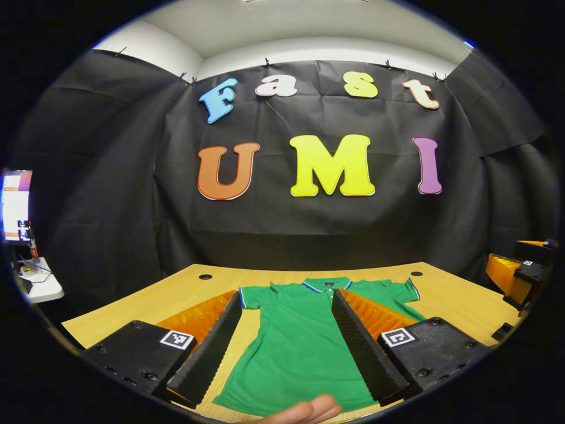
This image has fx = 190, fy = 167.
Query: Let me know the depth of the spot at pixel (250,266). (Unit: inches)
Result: 30.8 in
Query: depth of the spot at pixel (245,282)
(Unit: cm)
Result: 62.6 cm
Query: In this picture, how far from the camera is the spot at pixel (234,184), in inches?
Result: 31.0 in
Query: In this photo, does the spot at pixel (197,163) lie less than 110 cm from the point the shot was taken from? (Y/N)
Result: Y
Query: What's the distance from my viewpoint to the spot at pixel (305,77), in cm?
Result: 78.6 cm
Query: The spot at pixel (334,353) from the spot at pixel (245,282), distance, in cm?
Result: 45.5 cm
